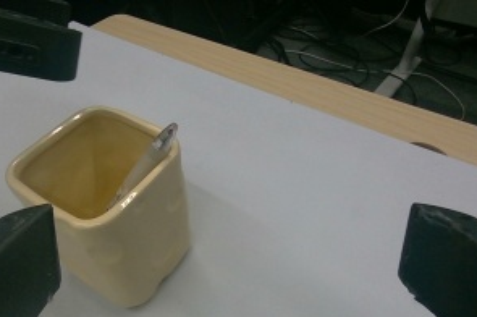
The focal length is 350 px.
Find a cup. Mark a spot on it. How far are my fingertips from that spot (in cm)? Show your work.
Where the fingertips would meet: pixel (222, 214), depth ~ 11.2 cm
Cup: pixel (120, 235), depth ~ 18.4 cm
Ahead = object depth - fingertip depth = 18.4 - 11.2 = 7.2 cm
Right of the fingertips ~ -4.8 cm
Down from the fingertips ~ 1.5 cm
Total distance = sqrt(ahead**2 + right**2 + down**2) = sqrt(7.2**2 + (-4.8)**2 + 1.5**2) = 8.8 cm
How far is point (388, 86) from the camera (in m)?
1.441
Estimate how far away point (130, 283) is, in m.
0.222
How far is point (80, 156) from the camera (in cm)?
24.2
